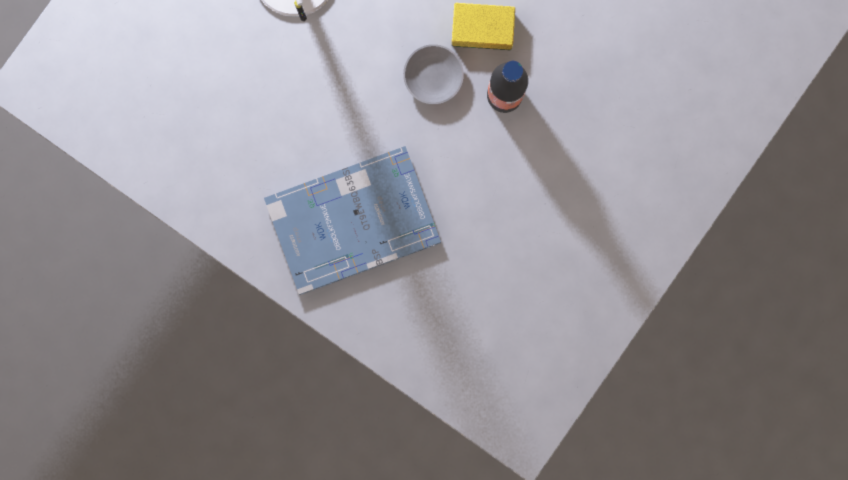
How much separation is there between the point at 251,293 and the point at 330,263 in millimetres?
775

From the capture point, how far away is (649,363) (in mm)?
3075

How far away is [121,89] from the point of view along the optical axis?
2.385m

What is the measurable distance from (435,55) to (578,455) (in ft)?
3.536

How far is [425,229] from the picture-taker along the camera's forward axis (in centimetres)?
234.9

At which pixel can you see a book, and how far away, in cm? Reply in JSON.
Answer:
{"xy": [352, 220], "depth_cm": 235.0}

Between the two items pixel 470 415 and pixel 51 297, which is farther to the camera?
pixel 51 297

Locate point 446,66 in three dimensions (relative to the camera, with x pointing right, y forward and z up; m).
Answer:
(0.038, 2.381, 0.290)

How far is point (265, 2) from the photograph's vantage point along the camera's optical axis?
2380mm

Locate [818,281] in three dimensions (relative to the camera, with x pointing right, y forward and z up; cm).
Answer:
(85.3, 308.4, -9.0)

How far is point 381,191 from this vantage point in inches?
92.65

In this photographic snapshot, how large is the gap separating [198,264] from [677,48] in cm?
121.2

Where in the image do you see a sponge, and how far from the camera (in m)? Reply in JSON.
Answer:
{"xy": [483, 26], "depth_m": 2.348}

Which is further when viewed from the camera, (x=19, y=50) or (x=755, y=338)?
(x=755, y=338)

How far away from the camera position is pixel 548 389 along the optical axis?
235.3 centimetres

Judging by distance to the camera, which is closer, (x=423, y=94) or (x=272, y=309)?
(x=423, y=94)

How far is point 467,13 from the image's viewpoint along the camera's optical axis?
235.0 cm

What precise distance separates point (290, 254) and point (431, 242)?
23.3 cm

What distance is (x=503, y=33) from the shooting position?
7.702ft
